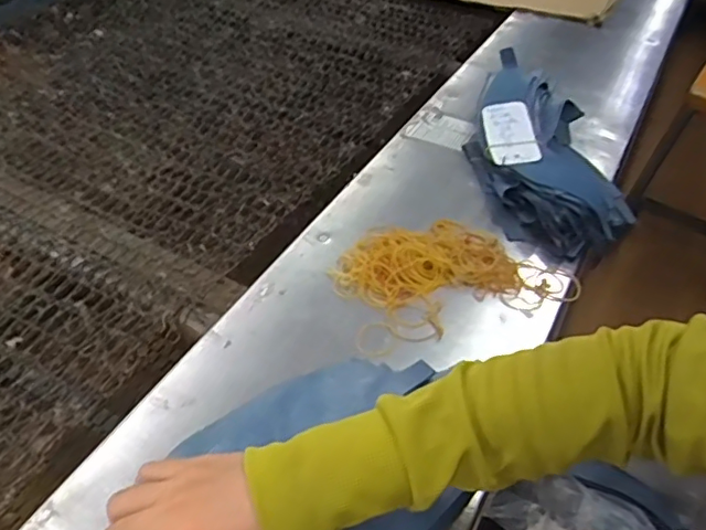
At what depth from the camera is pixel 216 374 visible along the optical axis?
20.11 inches

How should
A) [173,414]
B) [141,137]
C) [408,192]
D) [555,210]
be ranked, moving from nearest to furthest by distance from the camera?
1. [173,414]
2. [555,210]
3. [408,192]
4. [141,137]

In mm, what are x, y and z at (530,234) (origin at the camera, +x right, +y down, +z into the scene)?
(186, -32, 656)

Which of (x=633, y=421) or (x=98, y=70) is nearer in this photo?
(x=633, y=421)

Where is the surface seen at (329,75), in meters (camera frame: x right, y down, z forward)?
(-0.036, -0.291, 0.958)

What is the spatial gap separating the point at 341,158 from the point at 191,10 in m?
0.487

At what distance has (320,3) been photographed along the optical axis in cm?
112.6

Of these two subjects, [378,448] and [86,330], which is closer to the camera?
[378,448]

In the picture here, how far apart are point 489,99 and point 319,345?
16.77 inches

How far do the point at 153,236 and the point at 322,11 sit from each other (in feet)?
2.063

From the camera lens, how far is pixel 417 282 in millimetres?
590

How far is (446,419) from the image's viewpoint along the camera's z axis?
344mm

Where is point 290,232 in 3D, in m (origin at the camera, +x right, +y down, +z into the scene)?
(-0.099, -0.052, 0.991)

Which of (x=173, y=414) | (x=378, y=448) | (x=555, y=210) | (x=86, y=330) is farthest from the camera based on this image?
(x=555, y=210)

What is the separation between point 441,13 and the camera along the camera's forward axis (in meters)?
1.133

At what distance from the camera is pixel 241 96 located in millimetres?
895

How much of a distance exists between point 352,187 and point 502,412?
423 mm

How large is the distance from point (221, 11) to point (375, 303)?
0.749 m

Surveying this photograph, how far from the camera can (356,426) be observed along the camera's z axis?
1.176 feet

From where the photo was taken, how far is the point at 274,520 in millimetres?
329

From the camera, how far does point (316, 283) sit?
0.590 metres

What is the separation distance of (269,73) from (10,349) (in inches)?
22.61

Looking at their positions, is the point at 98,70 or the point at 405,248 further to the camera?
the point at 98,70
